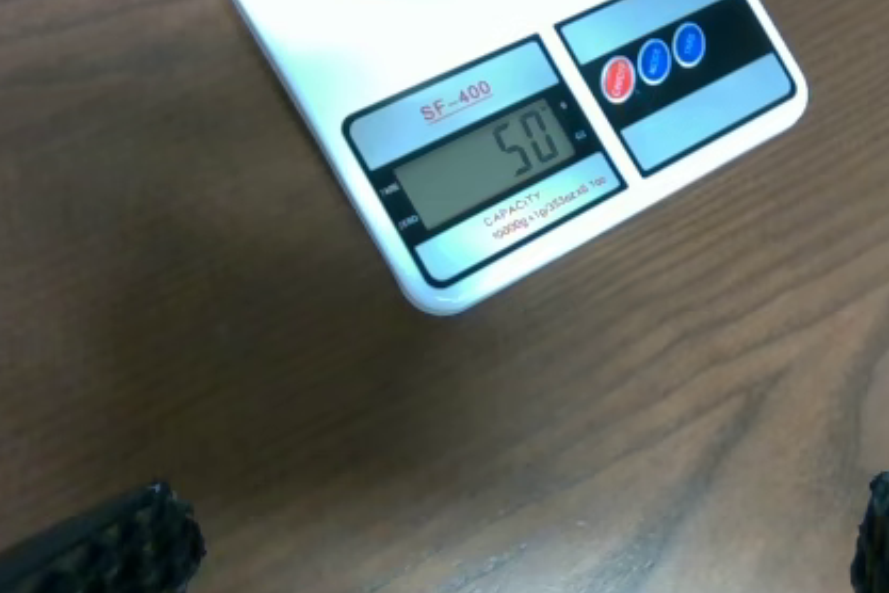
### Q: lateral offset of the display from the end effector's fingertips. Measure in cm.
0.3 to the left

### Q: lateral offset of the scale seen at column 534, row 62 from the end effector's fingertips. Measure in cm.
0.1 to the right

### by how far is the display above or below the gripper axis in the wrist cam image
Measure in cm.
2.0 up

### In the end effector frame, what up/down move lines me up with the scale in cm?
4.1 up

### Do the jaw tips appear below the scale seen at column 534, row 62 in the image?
yes

